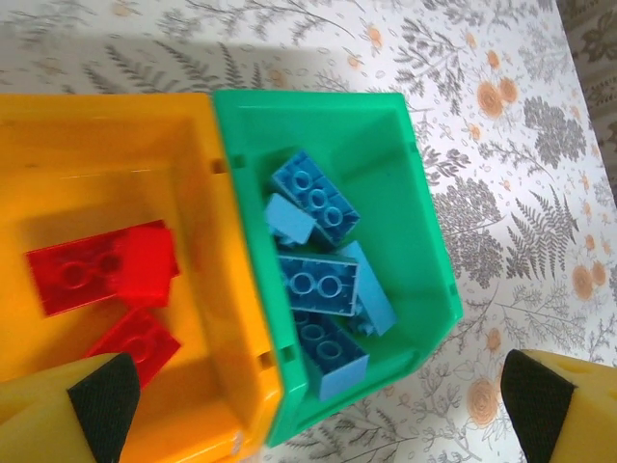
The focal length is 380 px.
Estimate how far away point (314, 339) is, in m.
0.210
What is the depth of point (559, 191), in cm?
44.2
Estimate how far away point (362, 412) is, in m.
0.269
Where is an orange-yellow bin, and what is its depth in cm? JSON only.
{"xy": [93, 164], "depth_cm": 19.5}
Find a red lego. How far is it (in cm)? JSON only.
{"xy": [138, 335], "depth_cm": 18.9}
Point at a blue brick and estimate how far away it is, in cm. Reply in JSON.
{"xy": [320, 282], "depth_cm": 21.9}
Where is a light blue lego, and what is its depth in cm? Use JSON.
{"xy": [301, 180], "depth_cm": 25.1}
